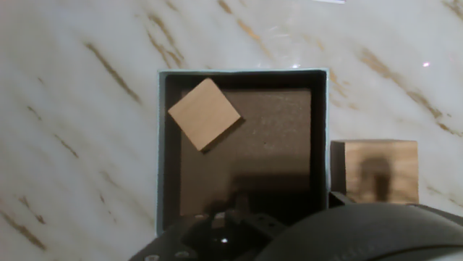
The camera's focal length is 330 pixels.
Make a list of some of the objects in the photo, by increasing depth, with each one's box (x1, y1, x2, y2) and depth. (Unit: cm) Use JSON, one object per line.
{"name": "wooden block", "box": [331, 140, 419, 204], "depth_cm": 27.9}
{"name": "wooden block", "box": [169, 78, 241, 151], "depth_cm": 29.8}
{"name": "open square box", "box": [156, 69, 329, 235], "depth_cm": 34.3}

